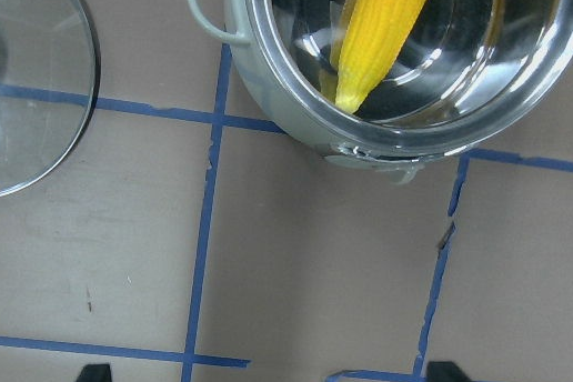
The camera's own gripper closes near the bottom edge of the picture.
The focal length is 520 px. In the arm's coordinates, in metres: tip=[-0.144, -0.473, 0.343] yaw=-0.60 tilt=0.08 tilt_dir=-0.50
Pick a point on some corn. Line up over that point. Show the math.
Corn: at (388, 10)
Spot straight below the gripper: (220, 220)
Offset right in the picture ≈ 0.122 m
Offset up in the picture ≈ 0.165 m
Picture right, in the arm's axes = (cos(yaw), sin(yaw)) = (cos(-0.60), sin(-0.60)) = (0.825, -0.565)
Picture up, in the arm's axes = (-sin(yaw), cos(yaw)) = (0.565, 0.825)
Move = offset right · picture right + offset up · picture up = 0.122 · (0.825, -0.565) + 0.165 · (0.565, 0.825) = (0.194, 0.067) m
Target = tip + move = (-0.144, -0.473) + (0.194, 0.067) = (0.050, -0.406) m
Length of the move = √(0.194² + 0.067²) = 0.205 m
Lined up to begin with (within 0.02 m)? 0.205 ≥ 0.02, so no
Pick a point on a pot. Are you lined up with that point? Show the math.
Pot: at (485, 49)
Spot straight below the gripper: (220, 220)
Offset right in the picture ≈ 0.199 m
Offset up in the picture ≈ 0.139 m
Picture right, in the arm's axes = (cos(yaw), sin(yaw)) = (cos(-0.60), sin(-0.60)) = (0.825, -0.565)
Picture up, in the arm's axes = (-sin(yaw), cos(yaw)) = (0.565, 0.825)
Move = offset right · picture right + offset up · picture up = 0.199 · (0.825, -0.565) + 0.139 · (0.565, 0.825) = (0.243, 0.002) m
Target = tip + move = (-0.144, -0.473) + (0.243, 0.002) = (0.099, -0.471) m
Length of the move = √(0.243² + 0.002²) = 0.243 m
Lined up (within 0.02 m)? 0.243 ≥ 0.02, so no
